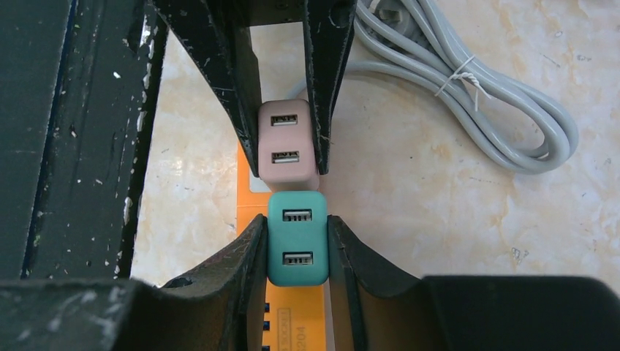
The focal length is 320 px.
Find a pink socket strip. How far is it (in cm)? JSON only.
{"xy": [287, 166], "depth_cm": 14.2}
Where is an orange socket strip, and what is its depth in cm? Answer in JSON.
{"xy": [295, 314], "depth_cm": 17.7}
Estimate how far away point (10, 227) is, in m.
0.212
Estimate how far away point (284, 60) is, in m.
0.232
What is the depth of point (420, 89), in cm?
23.0
